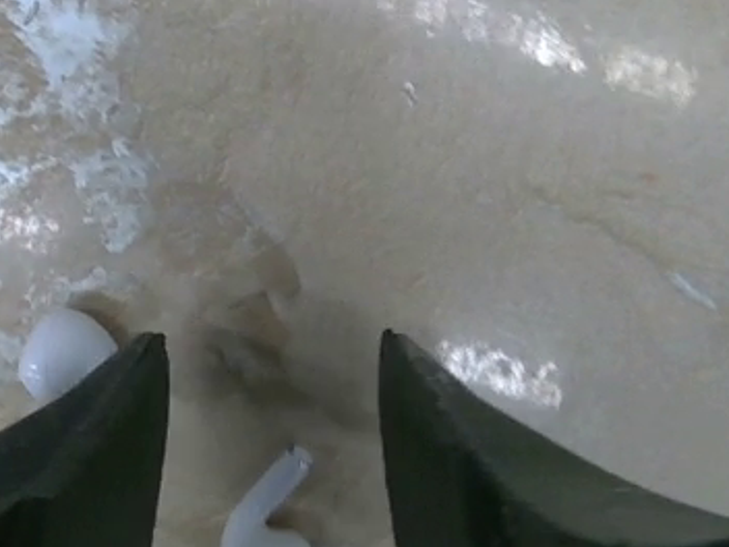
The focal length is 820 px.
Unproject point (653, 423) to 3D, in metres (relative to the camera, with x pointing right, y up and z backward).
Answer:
(0.059, -0.031, -0.175)

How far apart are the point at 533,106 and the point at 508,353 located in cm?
4.9

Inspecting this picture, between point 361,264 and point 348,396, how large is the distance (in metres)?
0.03

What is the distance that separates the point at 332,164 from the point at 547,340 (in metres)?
0.06

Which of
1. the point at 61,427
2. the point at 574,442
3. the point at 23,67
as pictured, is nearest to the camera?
the point at 61,427

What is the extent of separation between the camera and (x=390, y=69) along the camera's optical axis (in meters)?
0.15

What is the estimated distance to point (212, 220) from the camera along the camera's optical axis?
0.516ft

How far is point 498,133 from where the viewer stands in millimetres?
157

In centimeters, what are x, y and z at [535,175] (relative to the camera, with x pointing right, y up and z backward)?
(3.2, 1.9, -16.0)

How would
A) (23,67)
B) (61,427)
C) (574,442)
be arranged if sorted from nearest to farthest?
(61,427), (23,67), (574,442)

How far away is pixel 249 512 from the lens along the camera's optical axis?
0.553 feet

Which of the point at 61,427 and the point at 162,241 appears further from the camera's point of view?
the point at 162,241

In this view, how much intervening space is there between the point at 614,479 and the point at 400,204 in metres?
0.08

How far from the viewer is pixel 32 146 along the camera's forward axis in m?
0.15

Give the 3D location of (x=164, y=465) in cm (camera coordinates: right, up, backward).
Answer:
(-4.2, -4.1, -17.0)

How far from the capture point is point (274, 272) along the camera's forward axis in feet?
0.53

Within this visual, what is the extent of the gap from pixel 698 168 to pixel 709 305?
2.8 cm

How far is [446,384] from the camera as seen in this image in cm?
11.7

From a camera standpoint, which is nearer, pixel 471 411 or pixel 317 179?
pixel 471 411

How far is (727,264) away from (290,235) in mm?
86

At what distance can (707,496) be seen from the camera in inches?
7.10

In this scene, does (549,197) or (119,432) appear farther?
(549,197)

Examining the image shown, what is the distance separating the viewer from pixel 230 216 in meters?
0.16
